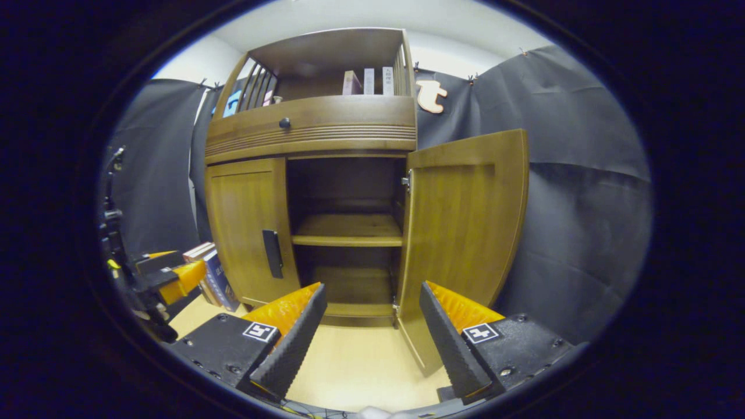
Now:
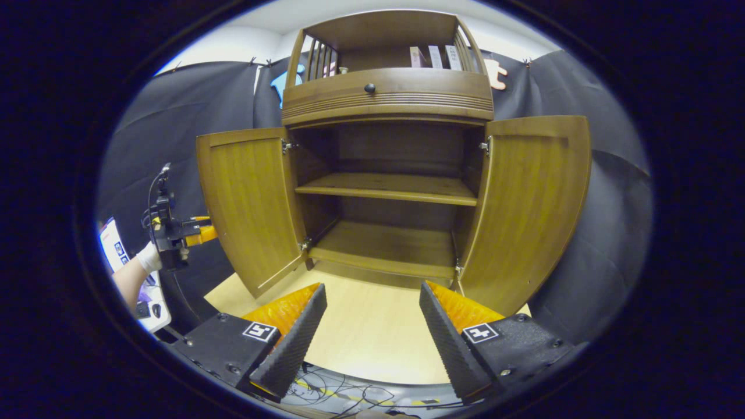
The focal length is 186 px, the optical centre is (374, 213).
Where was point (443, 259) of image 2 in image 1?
[383, 297]
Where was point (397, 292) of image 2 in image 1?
[338, 332]
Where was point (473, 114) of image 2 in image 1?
[393, 146]
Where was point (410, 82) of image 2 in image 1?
[330, 113]
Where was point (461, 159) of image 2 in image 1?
[390, 191]
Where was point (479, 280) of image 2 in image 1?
[416, 320]
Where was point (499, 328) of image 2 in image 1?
on the gripper
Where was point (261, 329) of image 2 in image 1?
on the gripper
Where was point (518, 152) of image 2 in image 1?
[440, 187]
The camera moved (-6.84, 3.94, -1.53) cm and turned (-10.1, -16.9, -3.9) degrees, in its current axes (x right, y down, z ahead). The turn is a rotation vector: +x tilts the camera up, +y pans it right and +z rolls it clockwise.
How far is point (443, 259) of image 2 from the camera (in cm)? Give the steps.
Same point in image 1: (383, 297)
Lens distortion: too large to triangulate
Depth by eye ≈ 61.2 cm
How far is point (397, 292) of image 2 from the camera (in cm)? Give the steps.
Same point in image 1: (338, 332)
Lens distortion: too large to triangulate
Depth by eye ≈ 59.1 cm
